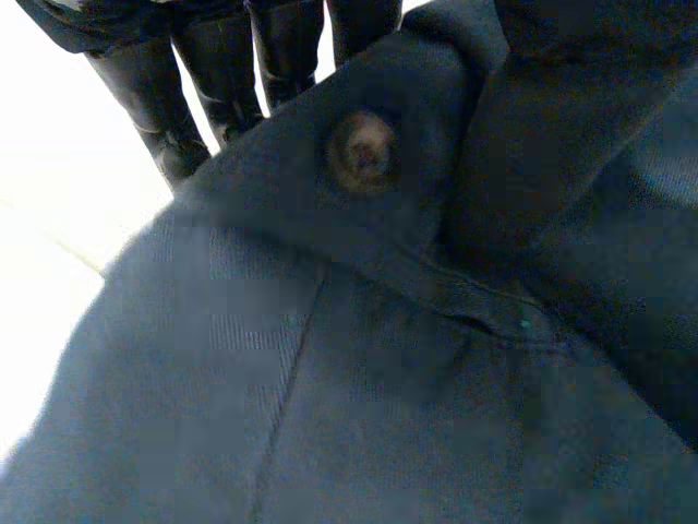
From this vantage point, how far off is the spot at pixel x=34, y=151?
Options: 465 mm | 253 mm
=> 465 mm
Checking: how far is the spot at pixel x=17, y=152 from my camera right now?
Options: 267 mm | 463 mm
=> 463 mm
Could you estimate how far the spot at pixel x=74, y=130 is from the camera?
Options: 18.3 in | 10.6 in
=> 18.3 in
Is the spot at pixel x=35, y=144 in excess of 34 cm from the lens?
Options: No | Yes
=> Yes
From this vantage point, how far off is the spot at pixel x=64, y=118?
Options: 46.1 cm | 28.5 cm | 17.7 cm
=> 46.1 cm
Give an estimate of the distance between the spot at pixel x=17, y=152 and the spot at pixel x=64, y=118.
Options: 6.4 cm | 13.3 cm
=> 6.4 cm
